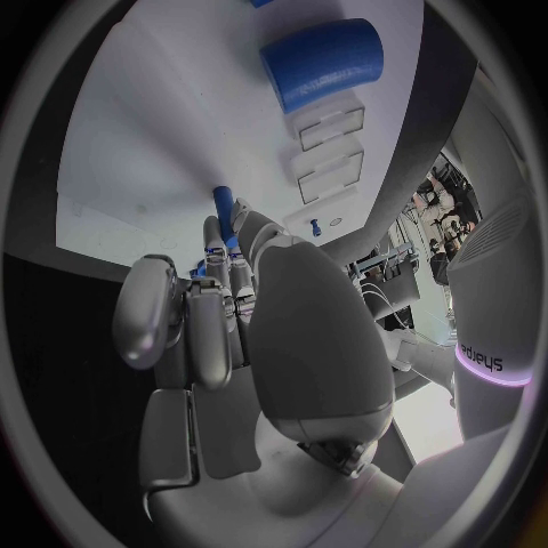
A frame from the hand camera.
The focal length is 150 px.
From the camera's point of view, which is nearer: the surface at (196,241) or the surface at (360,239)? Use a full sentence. Of the surface at (196,241) and the surface at (360,239), the lower depth value goes to the surface at (196,241).
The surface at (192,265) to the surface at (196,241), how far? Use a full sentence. The 3D distance between the surface at (192,265) and the surface at (196,241) comes to 71 mm.
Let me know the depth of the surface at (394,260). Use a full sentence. The surface at (394,260) has a depth from the camera of 1235 mm.
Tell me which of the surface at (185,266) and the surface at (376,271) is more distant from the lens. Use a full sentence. Depth comparison of the surface at (185,266) and the surface at (376,271): the farther is the surface at (376,271).
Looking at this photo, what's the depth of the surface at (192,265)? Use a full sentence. Measured from the camera, the surface at (192,265) is 248 mm away.
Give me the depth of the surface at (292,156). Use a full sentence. Relative to the camera, the surface at (292,156) sits at a depth of 125 mm.
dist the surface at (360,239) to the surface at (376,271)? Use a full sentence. The distance from the surface at (360,239) to the surface at (376,271) is 1224 mm.
